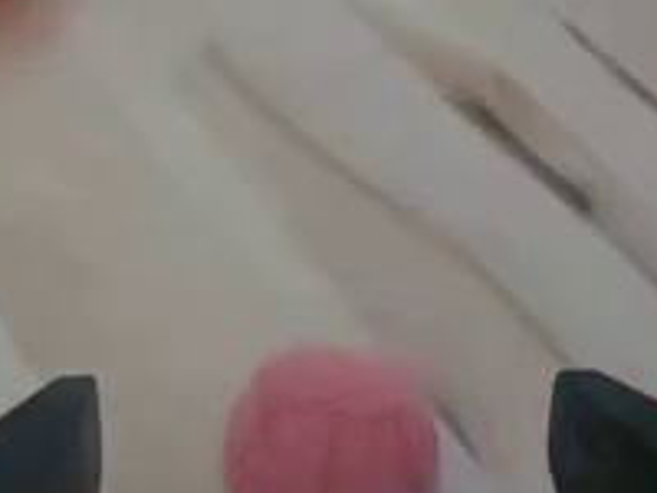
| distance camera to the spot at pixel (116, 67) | 7 inches |
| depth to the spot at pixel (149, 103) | 7 inches |
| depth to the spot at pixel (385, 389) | 5 inches |
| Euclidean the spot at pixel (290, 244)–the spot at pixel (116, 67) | 2 inches |
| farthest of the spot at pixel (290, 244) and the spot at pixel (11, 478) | the spot at pixel (290, 244) |
